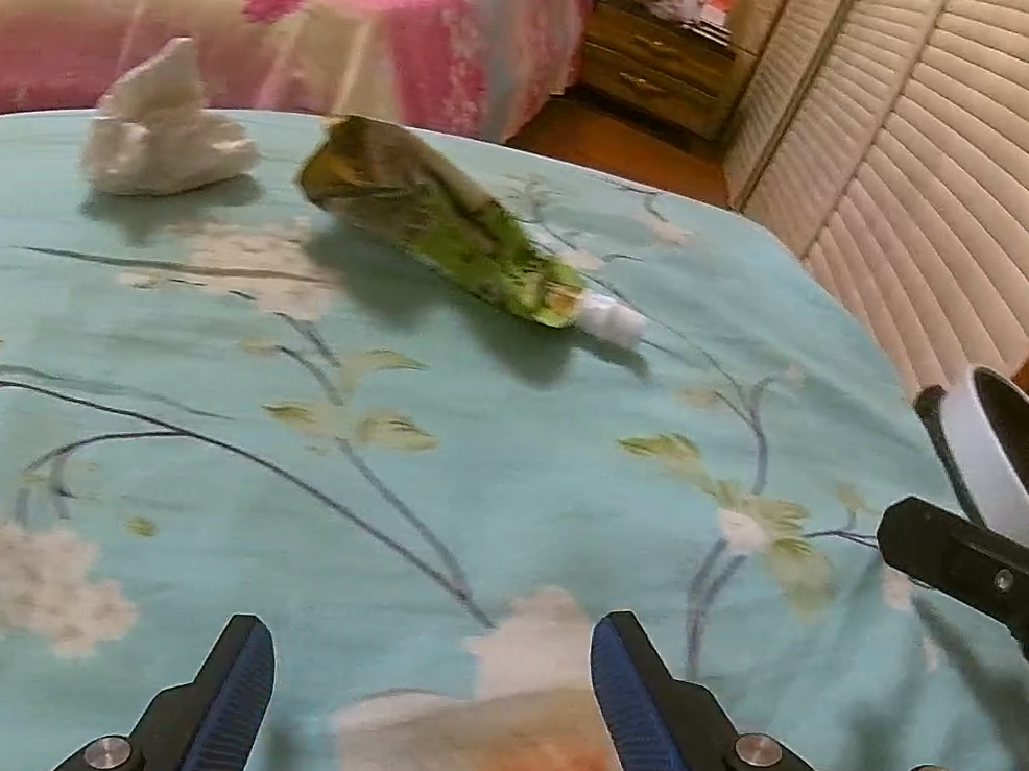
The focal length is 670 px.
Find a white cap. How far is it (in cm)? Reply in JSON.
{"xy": [611, 319], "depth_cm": 24.6}
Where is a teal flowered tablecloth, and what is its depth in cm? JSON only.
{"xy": [215, 478], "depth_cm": 17.2}
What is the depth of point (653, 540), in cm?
19.6
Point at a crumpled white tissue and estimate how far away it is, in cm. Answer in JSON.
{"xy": [165, 128], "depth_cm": 22.6}
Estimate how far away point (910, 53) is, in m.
0.778
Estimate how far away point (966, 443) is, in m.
0.276
